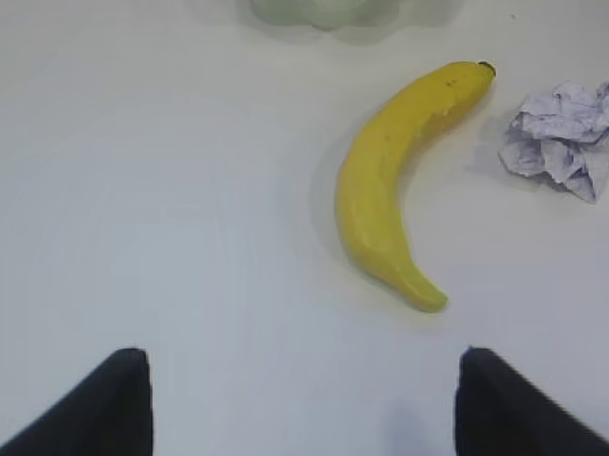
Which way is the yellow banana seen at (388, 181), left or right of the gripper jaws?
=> For the yellow banana seen at (388, 181), it's right.
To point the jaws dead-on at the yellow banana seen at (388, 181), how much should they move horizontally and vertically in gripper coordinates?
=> Move 2.1 inches right and 1.8 inches down.
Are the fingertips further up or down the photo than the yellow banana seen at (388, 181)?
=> The fingertips are further down in the photo.
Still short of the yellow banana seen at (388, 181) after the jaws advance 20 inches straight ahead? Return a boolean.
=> false
